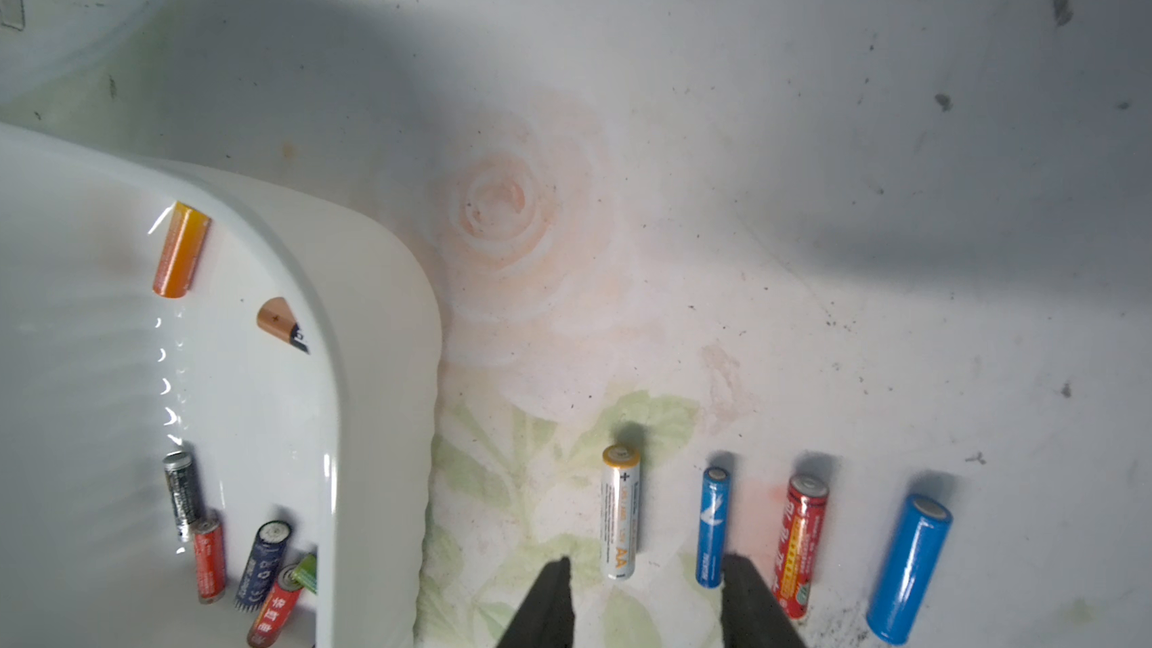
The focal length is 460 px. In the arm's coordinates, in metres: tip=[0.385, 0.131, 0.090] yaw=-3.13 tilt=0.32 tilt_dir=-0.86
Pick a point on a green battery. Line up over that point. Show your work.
Green battery: at (306, 571)
Spot straight below the gripper: (679, 410)
Error right in the picture ≈ -0.173 m
Error up in the picture ≈ -0.089 m
Picture right, in the arm's axes = (cos(yaw), sin(yaw)) = (cos(-3.13), sin(-3.13)) = (-1.000, -0.012)
Picture up, in the arm's axes = (-sin(yaw), cos(yaw)) = (0.012, -1.000)
Move = error right · picture right + error up · picture up = -0.173 · (-1.000, -0.012) + (-0.089) · (0.012, -1.000) = (0.172, 0.091) m
Goal = tip + move = (0.385, 0.131) + (0.172, 0.091) = (0.557, 0.222) m
Distance to move = √(0.172² + 0.091²) = 0.195 m
Already lined up (within 0.02 m)? 0.195 ≥ 0.02, so no
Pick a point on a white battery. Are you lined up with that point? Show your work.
White battery: at (622, 467)
Spot straight below the gripper: (679, 410)
Error right in the picture ≈ -0.018 m
Error up in the picture ≈ -0.018 m
Picture right, in the arm's axes = (cos(yaw), sin(yaw)) = (cos(-3.13), sin(-3.13)) = (-1.000, -0.012)
Picture up, in the arm's axes = (-sin(yaw), cos(yaw)) = (0.012, -1.000)
Move = error right · picture right + error up · picture up = -0.018 · (-1.000, -0.012) + (-0.018) · (0.012, -1.000) = (0.018, 0.018) m
Goal = tip + move = (0.385, 0.131) + (0.018, 0.018) = (0.403, 0.149) m
Distance to move = √(0.018² + 0.018²) = 0.025 m
Lined up (within 0.02 m)? 0.025 ≥ 0.02, so no
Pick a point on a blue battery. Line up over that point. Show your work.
Blue battery: at (924, 521)
Spot straight below the gripper: (679, 410)
Error right in the picture ≈ 0.083 m
Error up in the picture ≈ -0.024 m
Picture right, in the arm's axes = (cos(yaw), sin(yaw)) = (cos(-3.13), sin(-3.13)) = (-1.000, -0.012)
Picture up, in the arm's axes = (-sin(yaw), cos(yaw)) = (0.012, -1.000)
Move = error right · picture right + error up · picture up = 0.083 · (-1.000, -0.012) + (-0.024) · (0.012, -1.000) = (-0.083, 0.023) m
Goal = tip + move = (0.385, 0.131) + (-0.083, 0.023) = (0.302, 0.154) m
Distance to move = √((-0.083)² + 0.023²) = 0.086 m
Already lined up (within 0.02 m)? 0.086 ≥ 0.02, so no
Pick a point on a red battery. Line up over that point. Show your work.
Red battery: at (211, 560)
Spot straight below the gripper: (679, 410)
Error right in the picture ≈ -0.234 m
Error up in the picture ≈ -0.095 m
Picture right, in the arm's axes = (cos(yaw), sin(yaw)) = (cos(-3.13), sin(-3.13)) = (-1.000, -0.012)
Picture up, in the arm's axes = (-sin(yaw), cos(yaw)) = (0.012, -1.000)
Move = error right · picture right + error up · picture up = -0.234 · (-1.000, -0.012) + (-0.095) · (0.012, -1.000) = (0.233, 0.098) m
Goal = tip + move = (0.385, 0.131) + (0.233, 0.098) = (0.618, 0.229) m
Distance to move = √(0.233² + 0.098²) = 0.253 m
Already lined up (within 0.02 m)? 0.253 ≥ 0.02, so no
